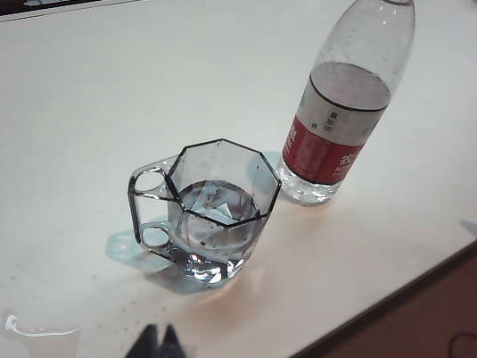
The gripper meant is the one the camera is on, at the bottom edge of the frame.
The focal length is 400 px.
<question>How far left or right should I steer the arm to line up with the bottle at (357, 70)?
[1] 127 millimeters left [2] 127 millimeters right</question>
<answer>2</answer>
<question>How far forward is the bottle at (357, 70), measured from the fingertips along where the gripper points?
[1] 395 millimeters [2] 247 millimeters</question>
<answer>2</answer>
